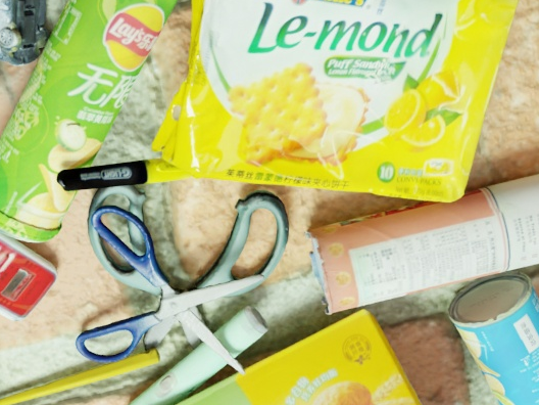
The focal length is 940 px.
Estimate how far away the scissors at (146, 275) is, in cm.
73.9
